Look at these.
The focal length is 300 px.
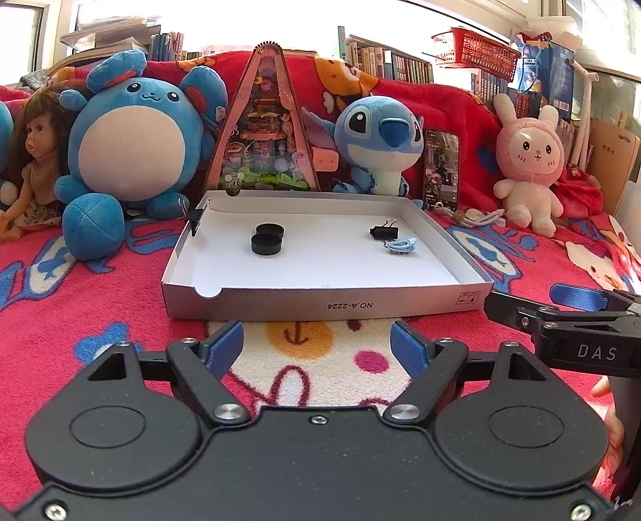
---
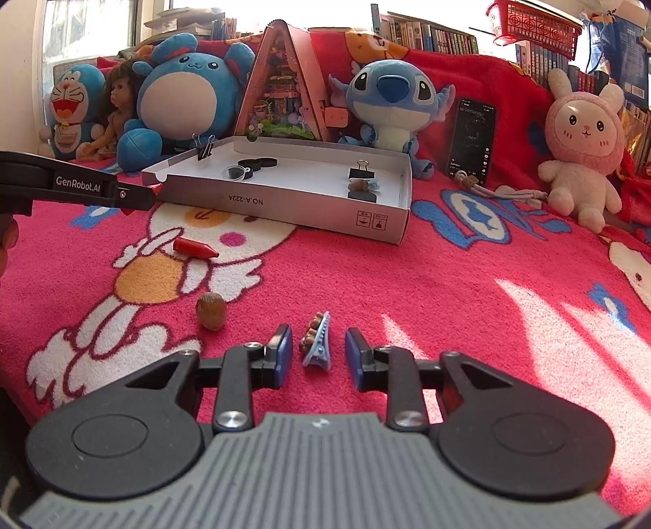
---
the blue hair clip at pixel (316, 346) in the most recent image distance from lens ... 156mm
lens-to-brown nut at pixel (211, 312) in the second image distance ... 170mm
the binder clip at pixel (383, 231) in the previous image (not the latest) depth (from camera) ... 384mm
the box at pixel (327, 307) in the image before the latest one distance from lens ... 235mm
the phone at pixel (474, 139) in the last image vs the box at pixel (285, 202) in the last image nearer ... The box
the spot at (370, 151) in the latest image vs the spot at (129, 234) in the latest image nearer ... The spot at (129, 234) in the latest image
